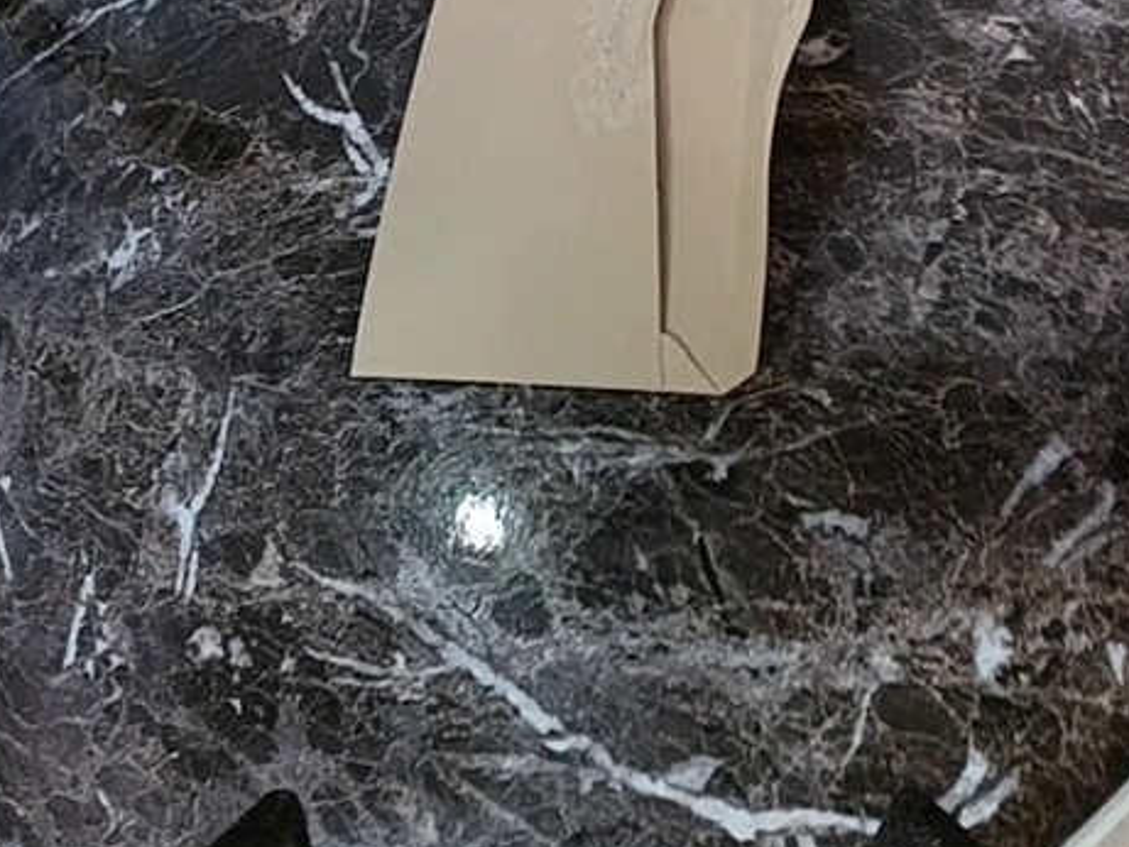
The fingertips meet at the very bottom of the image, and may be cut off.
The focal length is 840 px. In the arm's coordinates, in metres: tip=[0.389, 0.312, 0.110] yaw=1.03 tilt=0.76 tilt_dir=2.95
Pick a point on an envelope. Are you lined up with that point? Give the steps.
Envelope: at (576, 226)
Going straight down, the gripper lands at: (725, 736)
Offset right in the picture ≈ -0.034 m
Offset up in the picture ≈ 0.129 m
Picture right, in the arm's axes = (cos(yaw), sin(yaw)) = (cos(1.03), sin(1.03)) = (0.515, 0.857)
Picture up, in the arm's axes = (-sin(yaw), cos(yaw)) = (-0.857, 0.515)
Move = offset right × picture right + offset up × picture up = -0.034 × (0.515, 0.857) + 0.129 × (-0.857, 0.515) = (-0.128, 0.037) m
Goal = tip + move = (0.389, 0.312) + (-0.128, 0.037) = (0.261, 0.349) m
Distance to move = √((-0.128)² + 0.037²) = 0.133 m
Lined up (within 0.02 m)? 0.133 ≥ 0.02, so no
